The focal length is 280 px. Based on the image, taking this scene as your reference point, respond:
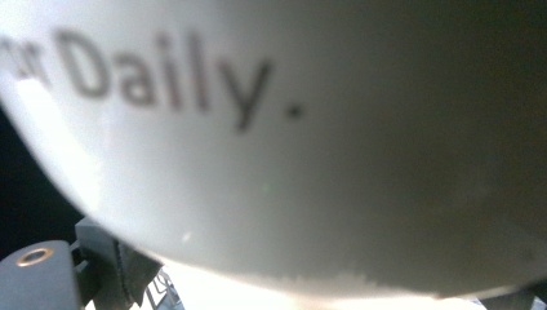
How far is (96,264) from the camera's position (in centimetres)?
8.3
